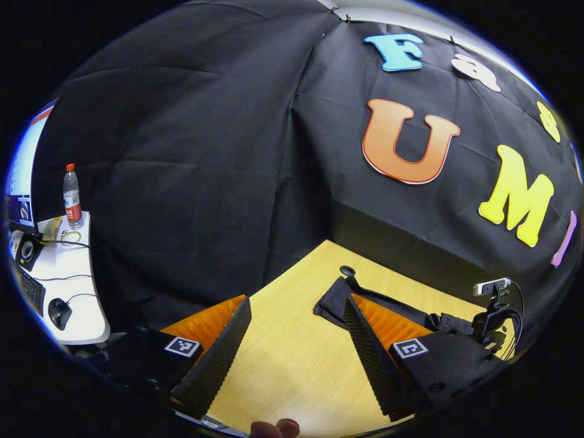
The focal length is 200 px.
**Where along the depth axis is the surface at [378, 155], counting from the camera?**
It's 55.5 centimeters away.

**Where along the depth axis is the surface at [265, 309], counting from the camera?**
It's 37.4 centimeters away.

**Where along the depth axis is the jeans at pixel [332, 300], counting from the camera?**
It's 42.2 centimeters away.

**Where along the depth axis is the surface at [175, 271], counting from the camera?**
It's 66.0 centimeters away.

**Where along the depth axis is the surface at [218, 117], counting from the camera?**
It's 49.9 centimeters away.

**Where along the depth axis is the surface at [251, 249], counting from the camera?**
It's 77.5 centimeters away.

